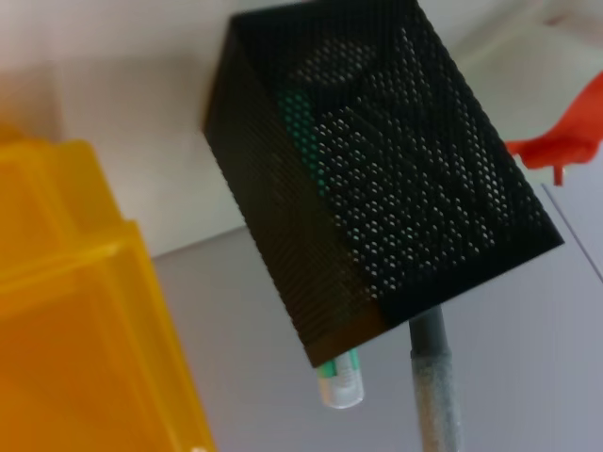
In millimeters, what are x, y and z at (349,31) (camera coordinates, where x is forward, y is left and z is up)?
(197, -14, 67)

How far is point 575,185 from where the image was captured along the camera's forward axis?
19.78 inches

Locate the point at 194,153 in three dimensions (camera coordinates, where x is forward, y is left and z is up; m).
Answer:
(0.259, 0.051, 0.033)

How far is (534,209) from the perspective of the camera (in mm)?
185

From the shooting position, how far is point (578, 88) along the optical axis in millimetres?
244

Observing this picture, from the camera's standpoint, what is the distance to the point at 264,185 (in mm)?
202

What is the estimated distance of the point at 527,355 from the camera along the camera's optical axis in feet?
1.377

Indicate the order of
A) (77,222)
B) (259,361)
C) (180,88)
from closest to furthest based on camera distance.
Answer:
(77,222), (180,88), (259,361)

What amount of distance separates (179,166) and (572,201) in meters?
0.367

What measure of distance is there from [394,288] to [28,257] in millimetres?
95

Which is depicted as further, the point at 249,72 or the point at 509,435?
the point at 509,435

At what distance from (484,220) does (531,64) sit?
0.420 ft

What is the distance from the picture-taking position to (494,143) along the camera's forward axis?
7.54 inches

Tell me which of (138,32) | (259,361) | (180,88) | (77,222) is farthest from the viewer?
(259,361)

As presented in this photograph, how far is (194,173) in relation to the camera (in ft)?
0.914

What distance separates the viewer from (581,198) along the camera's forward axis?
49.8cm

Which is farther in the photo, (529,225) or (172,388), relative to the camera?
(529,225)

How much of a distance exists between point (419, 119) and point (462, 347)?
26.1cm

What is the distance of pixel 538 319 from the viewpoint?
1.428 feet

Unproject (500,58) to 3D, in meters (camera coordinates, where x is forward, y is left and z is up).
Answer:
(0.288, -0.097, 0.085)

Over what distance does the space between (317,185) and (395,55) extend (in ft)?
0.200

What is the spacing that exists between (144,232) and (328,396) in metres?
0.159

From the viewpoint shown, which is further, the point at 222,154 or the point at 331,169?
the point at 222,154
